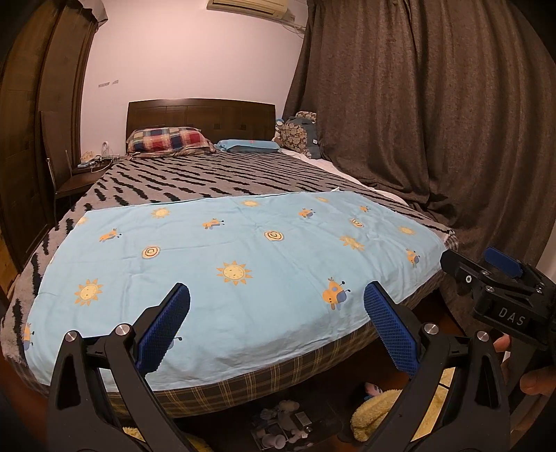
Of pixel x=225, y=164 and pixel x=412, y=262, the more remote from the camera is pixel x=225, y=164.
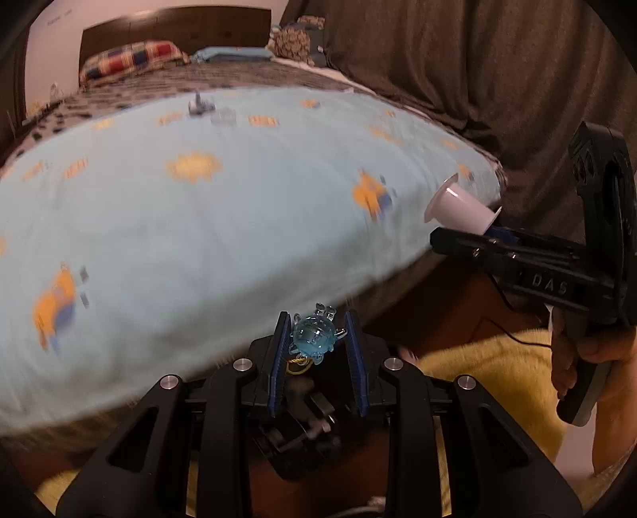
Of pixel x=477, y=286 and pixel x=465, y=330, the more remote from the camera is pixel x=477, y=286.
